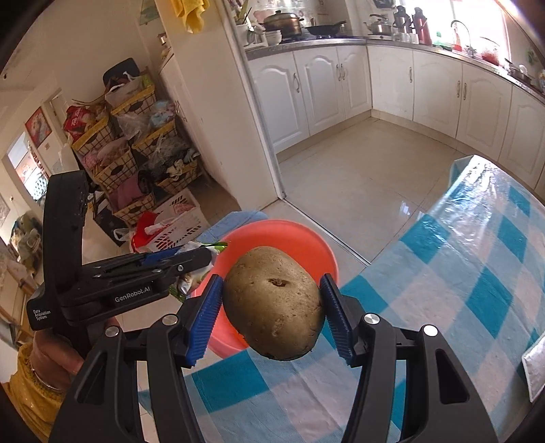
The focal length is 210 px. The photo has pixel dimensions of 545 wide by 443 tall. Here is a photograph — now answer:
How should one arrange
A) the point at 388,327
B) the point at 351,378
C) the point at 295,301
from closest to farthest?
the point at 388,327, the point at 295,301, the point at 351,378

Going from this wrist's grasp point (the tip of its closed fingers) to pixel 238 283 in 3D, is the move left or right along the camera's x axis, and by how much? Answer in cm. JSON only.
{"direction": "left", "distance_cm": 1.9}

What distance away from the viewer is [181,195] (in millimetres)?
1193

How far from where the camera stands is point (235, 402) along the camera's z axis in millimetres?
116

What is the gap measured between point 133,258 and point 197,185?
1.215 meters

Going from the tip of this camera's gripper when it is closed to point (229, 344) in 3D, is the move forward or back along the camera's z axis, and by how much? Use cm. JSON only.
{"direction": "forward", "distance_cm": 9.4}

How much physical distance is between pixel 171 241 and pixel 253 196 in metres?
0.495

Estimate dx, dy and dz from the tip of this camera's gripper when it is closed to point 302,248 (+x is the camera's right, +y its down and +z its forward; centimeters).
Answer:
(4.5, -0.1, 19.6)

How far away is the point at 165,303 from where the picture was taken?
88.5 cm

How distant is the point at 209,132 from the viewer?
76.0cm

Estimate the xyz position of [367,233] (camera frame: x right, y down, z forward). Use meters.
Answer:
(0.418, 0.034, 0.877)

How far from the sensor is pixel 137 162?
1.038 m

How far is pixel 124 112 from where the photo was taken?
2.782 feet

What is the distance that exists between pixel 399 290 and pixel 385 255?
0.119 ft

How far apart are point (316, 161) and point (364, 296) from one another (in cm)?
127.4

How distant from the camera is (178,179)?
117.5 centimetres

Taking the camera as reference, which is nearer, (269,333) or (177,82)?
(269,333)

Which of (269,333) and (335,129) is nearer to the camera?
(269,333)

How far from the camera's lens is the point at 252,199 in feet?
3.536

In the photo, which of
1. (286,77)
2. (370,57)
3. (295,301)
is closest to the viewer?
(295,301)

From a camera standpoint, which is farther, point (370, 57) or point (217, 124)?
point (370, 57)

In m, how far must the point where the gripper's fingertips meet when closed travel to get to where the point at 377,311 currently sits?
0.088

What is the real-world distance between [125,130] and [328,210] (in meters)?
1.219

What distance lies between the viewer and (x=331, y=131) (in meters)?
1.470

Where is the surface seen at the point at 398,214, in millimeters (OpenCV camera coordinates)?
(605, -56, 896)

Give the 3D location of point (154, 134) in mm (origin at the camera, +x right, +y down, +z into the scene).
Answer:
(-691, -526, 991)

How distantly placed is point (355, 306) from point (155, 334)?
0.282 ft
